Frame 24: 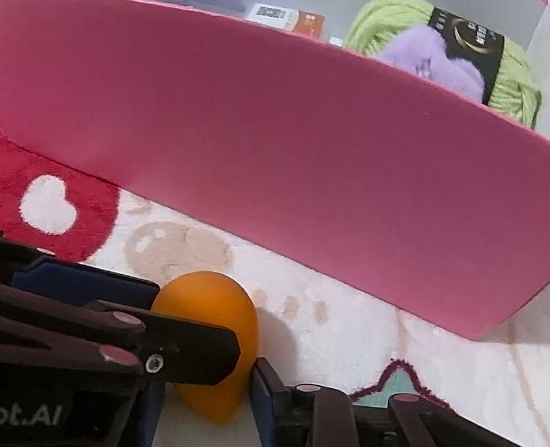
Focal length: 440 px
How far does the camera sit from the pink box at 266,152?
157 mm
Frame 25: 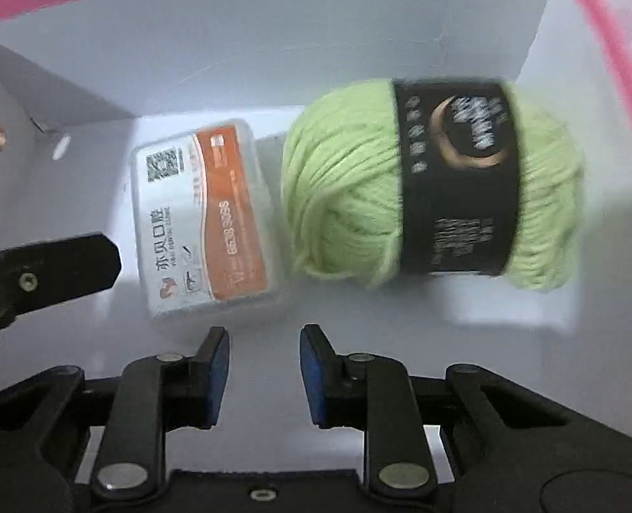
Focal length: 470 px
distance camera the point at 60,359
206 mm
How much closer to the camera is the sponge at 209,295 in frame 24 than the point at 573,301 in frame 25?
30 mm
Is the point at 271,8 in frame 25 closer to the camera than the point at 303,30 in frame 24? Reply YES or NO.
YES
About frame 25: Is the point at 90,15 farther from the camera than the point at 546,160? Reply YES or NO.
YES
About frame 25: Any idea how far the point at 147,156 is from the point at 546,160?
166 mm
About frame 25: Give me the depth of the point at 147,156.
204 mm
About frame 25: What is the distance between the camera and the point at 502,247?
160 mm
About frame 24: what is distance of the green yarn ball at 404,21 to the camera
213 mm
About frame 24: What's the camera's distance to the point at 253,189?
176 mm
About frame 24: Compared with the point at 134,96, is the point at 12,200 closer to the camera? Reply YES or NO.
NO
